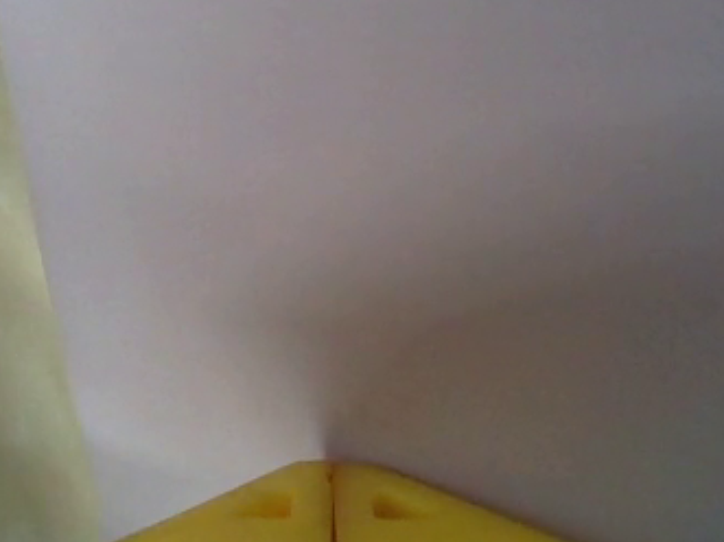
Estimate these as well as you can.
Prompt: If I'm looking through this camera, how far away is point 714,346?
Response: 6.7 centimeters

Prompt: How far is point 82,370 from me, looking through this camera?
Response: 13.0 centimeters

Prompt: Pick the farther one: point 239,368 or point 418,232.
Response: point 239,368

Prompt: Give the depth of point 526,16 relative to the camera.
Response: 6.8 centimeters

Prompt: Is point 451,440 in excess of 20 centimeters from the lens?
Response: no

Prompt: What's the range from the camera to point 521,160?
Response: 7.1 centimeters

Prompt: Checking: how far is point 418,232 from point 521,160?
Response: 1.2 centimeters

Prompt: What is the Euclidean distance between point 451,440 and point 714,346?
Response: 2.7 centimeters

